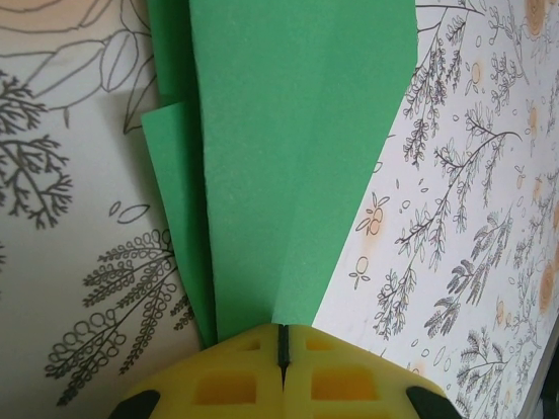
**Between pixel [541, 383] and pixel [500, 147], which is nearer the lens?**
pixel [500, 147]

**For this image, determine the depth of pixel [224, 323]. Report lengths in mm.**
84 mm

**If you measured straight from pixel [441, 289] to pixel [107, 135] with a ruler, what would you get, in mm?**
146 mm

